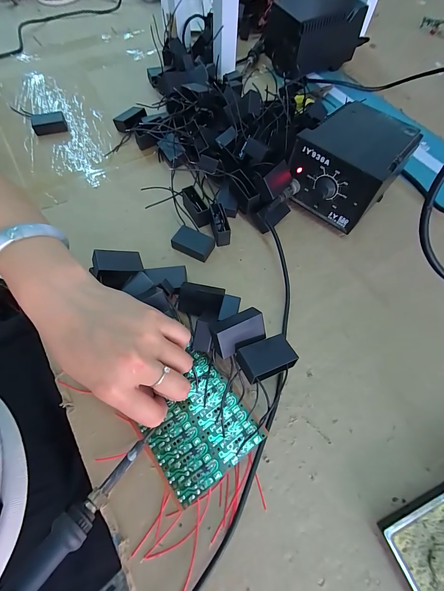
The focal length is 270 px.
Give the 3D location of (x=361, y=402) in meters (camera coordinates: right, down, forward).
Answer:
(0.142, 0.109, 0.272)

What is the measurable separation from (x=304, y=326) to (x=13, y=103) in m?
0.599

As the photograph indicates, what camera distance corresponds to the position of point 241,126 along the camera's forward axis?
361mm

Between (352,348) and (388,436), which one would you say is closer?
(388,436)

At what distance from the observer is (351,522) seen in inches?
8.97

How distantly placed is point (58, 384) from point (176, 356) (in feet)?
0.458

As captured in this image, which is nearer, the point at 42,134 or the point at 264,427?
the point at 264,427

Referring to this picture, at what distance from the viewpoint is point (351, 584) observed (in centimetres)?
21.1

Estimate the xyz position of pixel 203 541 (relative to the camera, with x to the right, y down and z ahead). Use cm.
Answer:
(-1.5, 20.1, 21.9)

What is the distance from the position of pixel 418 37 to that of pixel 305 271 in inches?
29.45

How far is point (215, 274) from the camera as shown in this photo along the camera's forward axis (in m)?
0.331

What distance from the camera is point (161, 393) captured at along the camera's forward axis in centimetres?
20.0

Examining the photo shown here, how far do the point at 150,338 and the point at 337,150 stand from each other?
28.7cm

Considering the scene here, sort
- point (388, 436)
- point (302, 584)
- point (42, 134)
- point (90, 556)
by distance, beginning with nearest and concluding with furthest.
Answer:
point (302, 584) → point (388, 436) → point (90, 556) → point (42, 134)

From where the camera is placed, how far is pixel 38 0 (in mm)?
642

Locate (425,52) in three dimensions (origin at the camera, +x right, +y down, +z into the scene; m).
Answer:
(0.481, -0.574, 0.634)

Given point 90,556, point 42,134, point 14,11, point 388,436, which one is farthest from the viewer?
point 14,11

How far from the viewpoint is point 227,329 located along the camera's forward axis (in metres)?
0.232

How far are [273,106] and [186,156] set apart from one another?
0.477 ft

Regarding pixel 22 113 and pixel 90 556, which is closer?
pixel 90 556

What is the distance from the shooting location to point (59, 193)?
14.93 inches

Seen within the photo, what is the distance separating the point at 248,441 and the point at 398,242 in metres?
0.312

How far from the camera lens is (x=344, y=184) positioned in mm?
313
